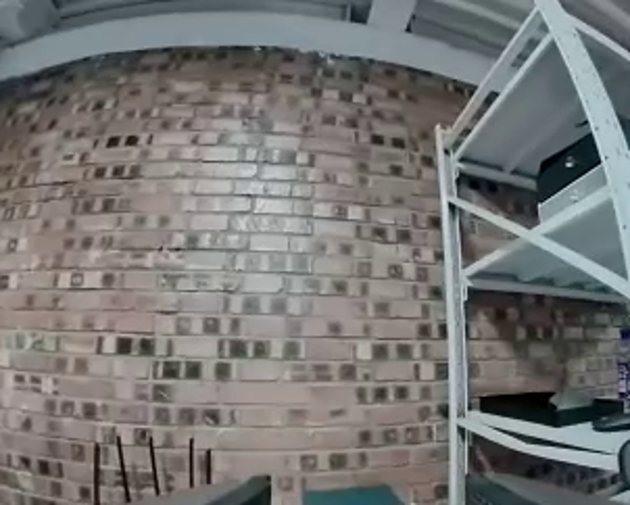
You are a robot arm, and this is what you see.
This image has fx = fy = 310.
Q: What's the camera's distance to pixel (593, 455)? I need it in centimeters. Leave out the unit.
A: 28.7
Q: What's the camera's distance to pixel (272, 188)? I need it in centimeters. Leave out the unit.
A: 98.5
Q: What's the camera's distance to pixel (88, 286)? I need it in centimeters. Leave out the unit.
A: 84.1
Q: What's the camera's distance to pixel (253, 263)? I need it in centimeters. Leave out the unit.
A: 89.2
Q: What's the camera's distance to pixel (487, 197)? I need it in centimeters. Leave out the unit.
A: 105.1
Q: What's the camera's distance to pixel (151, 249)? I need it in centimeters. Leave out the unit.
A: 89.2
